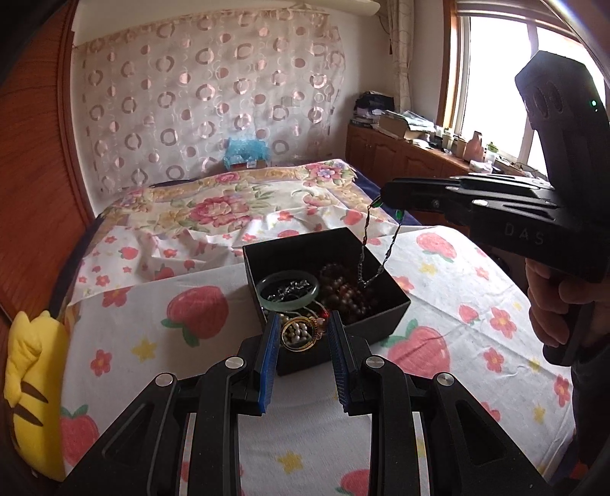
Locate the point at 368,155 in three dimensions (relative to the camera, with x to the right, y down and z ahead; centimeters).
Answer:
(56.0, -91.1, 185.1)

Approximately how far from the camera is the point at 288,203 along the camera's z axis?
40.68 inches

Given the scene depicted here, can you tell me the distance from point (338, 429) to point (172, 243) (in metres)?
0.834

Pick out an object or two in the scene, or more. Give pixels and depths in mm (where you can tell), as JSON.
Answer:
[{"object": "low cabinet", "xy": [400, 160], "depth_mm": 1533}, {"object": "black open box", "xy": [381, 305]}, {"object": "gold hoop", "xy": [299, 332]}, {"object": "pale green bangle", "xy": [288, 294]}, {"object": "silver chain", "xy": [363, 248]}, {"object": "yellow plush toy", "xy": [34, 382]}]

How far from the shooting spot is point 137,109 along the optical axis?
46.76 inches

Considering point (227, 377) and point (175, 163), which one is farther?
point (175, 163)

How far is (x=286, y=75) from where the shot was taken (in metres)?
1.487

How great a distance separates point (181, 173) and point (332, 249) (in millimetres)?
1912

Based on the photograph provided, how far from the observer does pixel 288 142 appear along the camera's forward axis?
74.05 inches

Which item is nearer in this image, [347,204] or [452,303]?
[452,303]

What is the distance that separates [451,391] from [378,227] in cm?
70.4

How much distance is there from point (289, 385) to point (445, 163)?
150.1 centimetres

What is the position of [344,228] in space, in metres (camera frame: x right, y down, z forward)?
(0.047, -0.037, 0.278)

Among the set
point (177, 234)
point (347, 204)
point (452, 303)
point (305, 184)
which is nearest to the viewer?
point (452, 303)

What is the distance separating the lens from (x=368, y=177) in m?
1.941

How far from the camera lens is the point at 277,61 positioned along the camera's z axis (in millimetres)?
1387

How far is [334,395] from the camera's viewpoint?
180 millimetres

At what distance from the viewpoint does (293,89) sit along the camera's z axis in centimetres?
158.4
